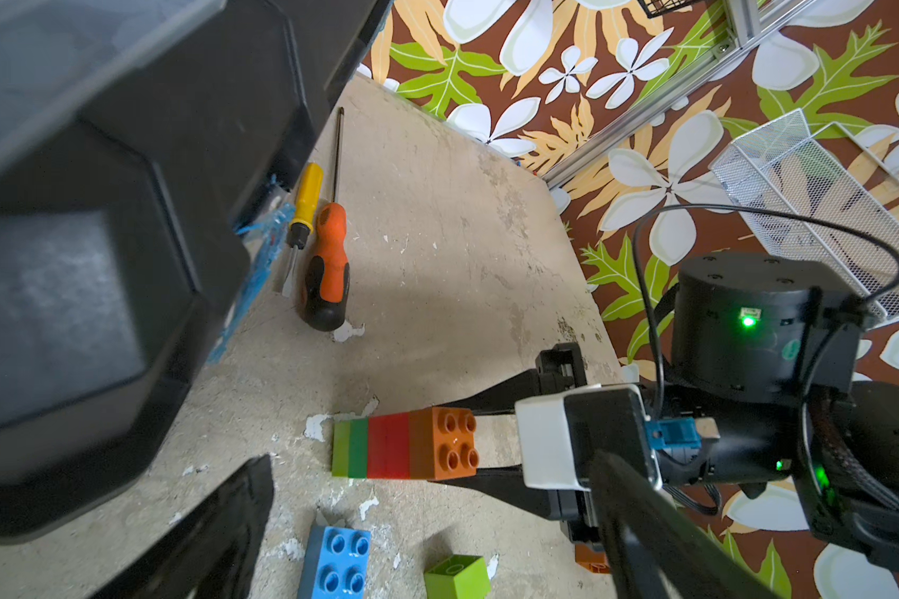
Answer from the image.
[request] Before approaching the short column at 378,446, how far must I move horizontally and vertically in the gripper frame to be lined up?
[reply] 34 mm to the left, 90 mm down
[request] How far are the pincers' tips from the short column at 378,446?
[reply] 126 mm
